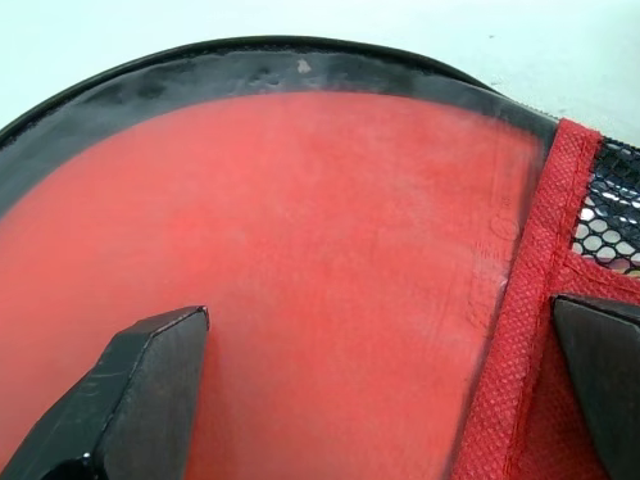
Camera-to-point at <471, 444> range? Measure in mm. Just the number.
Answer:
89
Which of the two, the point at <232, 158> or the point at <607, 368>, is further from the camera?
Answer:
point at <232, 158>
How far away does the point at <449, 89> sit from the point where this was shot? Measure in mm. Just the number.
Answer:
150
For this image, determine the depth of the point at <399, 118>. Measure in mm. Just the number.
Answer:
144
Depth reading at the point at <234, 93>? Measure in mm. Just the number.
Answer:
156
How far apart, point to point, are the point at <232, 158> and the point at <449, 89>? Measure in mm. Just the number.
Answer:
66
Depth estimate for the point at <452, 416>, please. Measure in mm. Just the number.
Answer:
96
